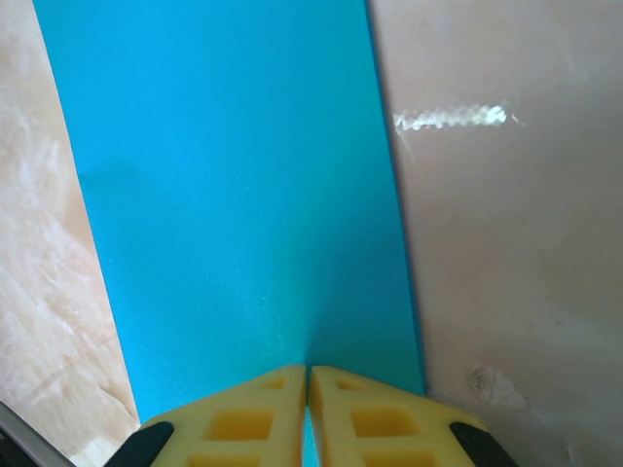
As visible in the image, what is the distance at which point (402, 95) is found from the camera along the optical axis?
0.061m

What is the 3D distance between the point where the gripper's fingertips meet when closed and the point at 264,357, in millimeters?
14

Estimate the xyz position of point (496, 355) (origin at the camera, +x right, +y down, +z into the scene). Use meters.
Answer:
(0.032, 0.020, 0.065)

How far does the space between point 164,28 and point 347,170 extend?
54 mm

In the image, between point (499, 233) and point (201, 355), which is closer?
point (499, 233)

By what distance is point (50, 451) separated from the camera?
257mm

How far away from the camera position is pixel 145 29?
0.088 metres

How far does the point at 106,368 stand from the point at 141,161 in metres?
0.104

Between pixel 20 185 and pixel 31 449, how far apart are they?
225 millimetres

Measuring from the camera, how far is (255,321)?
0.310ft

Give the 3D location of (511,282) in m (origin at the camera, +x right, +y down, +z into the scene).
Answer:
(0.031, 0.007, 0.060)

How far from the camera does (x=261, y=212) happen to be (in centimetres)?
8.3

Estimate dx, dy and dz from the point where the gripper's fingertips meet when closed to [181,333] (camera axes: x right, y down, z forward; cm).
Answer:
(-4.0, -0.6, 2.3)

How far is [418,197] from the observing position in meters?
0.064

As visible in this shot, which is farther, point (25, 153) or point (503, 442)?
point (25, 153)

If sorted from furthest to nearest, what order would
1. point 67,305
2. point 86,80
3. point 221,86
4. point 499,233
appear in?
point 67,305, point 86,80, point 221,86, point 499,233

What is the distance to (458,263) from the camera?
0.064m

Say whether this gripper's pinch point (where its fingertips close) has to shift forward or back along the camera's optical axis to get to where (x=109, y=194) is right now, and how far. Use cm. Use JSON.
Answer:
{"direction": "forward", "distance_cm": 2.4}

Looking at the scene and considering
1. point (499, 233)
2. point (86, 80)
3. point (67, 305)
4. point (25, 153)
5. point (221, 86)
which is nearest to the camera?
point (499, 233)

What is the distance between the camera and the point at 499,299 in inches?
2.43

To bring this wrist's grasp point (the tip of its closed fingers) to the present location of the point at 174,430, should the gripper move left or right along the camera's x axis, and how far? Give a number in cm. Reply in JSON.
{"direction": "left", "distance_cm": 2.3}

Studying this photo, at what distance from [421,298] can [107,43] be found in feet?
0.322

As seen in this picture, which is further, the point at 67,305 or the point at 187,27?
the point at 67,305

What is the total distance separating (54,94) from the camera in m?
0.120

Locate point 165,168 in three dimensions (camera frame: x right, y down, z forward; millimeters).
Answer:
(-38, -18, 98)
